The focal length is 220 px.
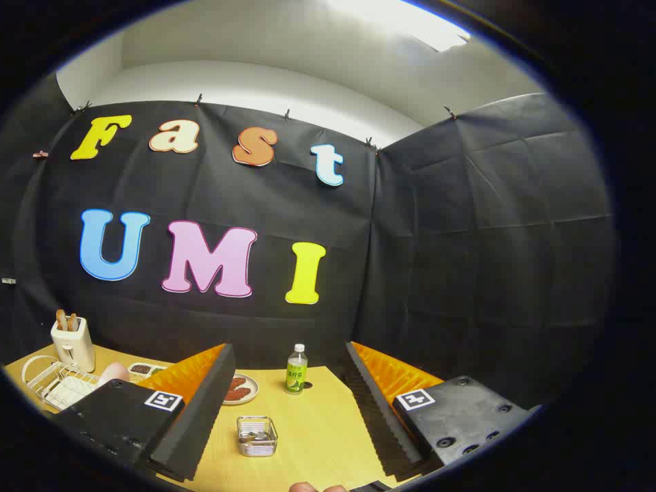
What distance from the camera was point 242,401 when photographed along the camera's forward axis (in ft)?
1.468

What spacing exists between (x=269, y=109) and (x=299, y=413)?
1.568 metres

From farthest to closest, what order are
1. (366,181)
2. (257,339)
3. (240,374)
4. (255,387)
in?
(366,181) → (257,339) → (240,374) → (255,387)

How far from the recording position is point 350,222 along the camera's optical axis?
1.105m

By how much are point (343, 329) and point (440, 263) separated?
571 mm

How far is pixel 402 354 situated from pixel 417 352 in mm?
85

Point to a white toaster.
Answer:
[74,344]

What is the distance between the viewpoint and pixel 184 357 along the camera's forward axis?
2.050 ft

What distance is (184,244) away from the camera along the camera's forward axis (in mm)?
693

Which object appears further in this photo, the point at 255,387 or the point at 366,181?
the point at 366,181

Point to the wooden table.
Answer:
(322, 424)

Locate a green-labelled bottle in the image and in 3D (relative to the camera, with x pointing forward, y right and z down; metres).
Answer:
[296, 369], at (0.547, -0.078, 0.405)

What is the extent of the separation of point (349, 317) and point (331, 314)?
4.28 inches

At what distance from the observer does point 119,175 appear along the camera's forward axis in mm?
555

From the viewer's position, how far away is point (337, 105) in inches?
50.78

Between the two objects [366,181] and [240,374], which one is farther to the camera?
[366,181]

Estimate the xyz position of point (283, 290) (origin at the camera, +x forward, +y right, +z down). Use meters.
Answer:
(0.883, -0.180, 0.206)

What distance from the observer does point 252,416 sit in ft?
1.312

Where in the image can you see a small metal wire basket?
(257, 435)

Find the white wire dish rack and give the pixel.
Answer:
[49,383]

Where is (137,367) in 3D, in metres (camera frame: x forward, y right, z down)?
(0.412, -0.600, 0.458)

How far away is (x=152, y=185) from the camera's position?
2.102 ft
